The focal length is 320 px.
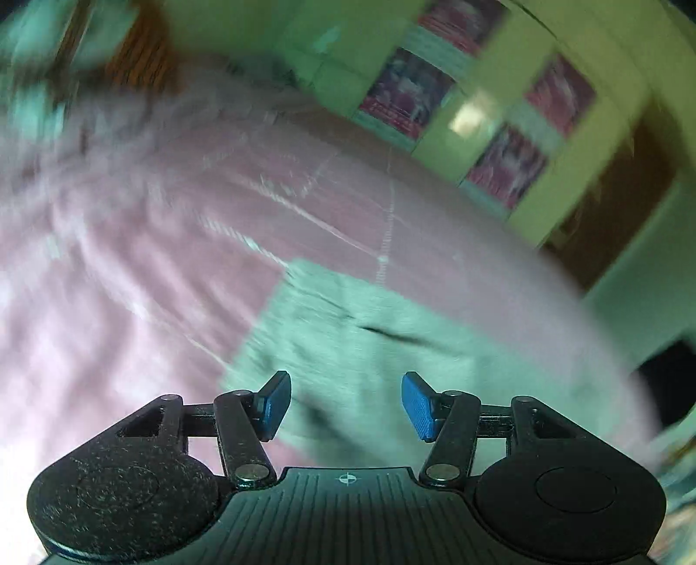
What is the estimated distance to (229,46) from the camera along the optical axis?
94.1cm

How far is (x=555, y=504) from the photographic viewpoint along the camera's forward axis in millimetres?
43

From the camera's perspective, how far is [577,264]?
2477 mm

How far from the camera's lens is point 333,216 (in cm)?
45.6

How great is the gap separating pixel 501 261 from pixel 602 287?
276.6cm

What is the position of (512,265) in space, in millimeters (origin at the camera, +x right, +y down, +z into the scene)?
(434, -71, 789)

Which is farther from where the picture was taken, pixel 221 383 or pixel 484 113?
pixel 484 113

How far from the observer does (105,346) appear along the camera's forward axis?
0.161 m

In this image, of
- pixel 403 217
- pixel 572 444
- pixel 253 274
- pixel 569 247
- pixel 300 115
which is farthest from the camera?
pixel 569 247

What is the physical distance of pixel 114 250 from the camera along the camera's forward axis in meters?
0.216

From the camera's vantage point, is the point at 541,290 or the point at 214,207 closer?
the point at 214,207

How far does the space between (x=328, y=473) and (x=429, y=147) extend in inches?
76.74

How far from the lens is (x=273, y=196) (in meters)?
0.419

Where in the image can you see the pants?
(370, 343)

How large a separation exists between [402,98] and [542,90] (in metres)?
0.883

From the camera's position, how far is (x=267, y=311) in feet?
0.863

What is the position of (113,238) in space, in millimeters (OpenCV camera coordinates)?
(-203, -47, 223)

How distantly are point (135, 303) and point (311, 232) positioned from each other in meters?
0.240
